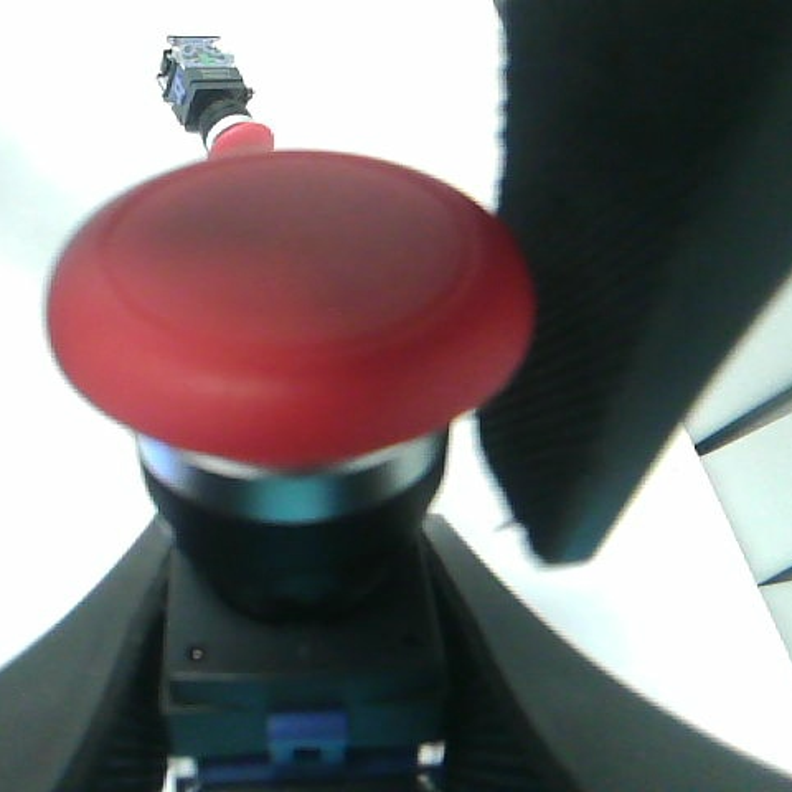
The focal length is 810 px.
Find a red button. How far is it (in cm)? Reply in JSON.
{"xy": [286, 309], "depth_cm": 6.0}
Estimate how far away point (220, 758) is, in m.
0.08
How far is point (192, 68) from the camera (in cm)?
42.6
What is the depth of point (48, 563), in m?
0.32
